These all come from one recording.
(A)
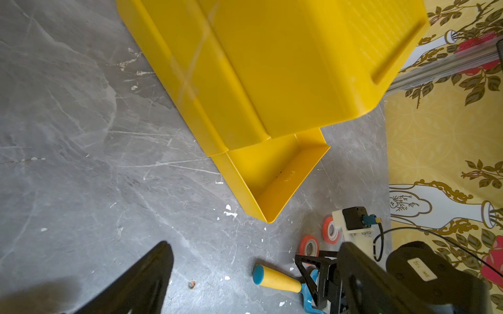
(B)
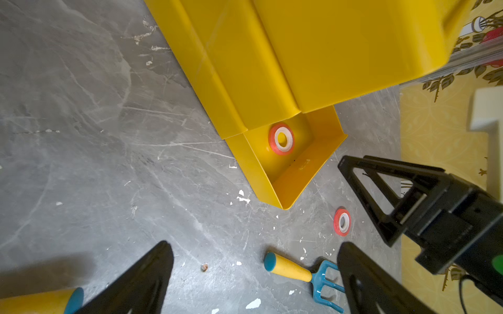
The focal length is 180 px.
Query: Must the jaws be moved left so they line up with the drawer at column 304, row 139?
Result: no
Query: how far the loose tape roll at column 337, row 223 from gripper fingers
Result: About 357 millimeters.
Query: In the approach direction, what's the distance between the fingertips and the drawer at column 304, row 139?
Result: 262 millimeters along the approach axis.
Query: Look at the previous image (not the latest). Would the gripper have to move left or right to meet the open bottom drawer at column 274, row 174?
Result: For the open bottom drawer at column 274, row 174, it's right.
